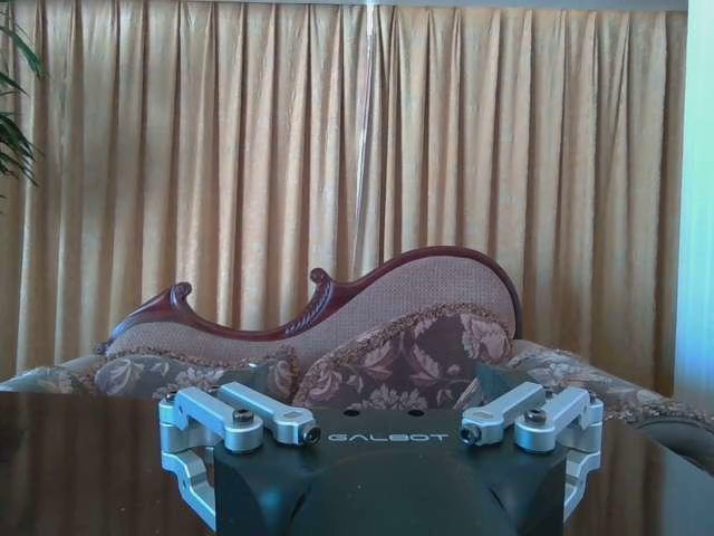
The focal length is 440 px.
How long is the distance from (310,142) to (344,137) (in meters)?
0.175

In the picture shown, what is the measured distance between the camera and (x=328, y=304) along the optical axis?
175.5 cm

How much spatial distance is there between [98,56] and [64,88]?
0.815 ft

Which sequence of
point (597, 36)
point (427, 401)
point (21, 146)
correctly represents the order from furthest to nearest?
point (597, 36)
point (21, 146)
point (427, 401)

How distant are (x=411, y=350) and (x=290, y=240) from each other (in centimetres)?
105.8

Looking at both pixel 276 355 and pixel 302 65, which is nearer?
pixel 276 355

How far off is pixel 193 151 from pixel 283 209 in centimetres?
56.6

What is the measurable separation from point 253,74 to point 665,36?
2139mm

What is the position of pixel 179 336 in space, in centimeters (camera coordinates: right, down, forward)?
(-67.1, 25.5, 168.5)

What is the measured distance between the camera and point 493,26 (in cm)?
226.6

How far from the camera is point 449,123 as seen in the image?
228.3 cm

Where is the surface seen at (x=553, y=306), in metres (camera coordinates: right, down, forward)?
(1.060, 0.188, 2.285)

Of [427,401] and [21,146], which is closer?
[427,401]

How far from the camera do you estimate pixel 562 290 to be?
2291 mm

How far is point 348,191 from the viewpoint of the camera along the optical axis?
225.7 cm

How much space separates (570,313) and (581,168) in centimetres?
76.2

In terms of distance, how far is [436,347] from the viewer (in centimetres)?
143.9

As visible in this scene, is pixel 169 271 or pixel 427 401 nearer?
pixel 427 401

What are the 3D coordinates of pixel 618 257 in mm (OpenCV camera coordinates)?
(1397, -70, 2273)

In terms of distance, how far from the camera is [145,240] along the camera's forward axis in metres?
2.293

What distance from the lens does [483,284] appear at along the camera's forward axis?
167.7 centimetres

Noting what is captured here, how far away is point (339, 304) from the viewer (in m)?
1.749

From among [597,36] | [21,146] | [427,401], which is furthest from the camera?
[597,36]
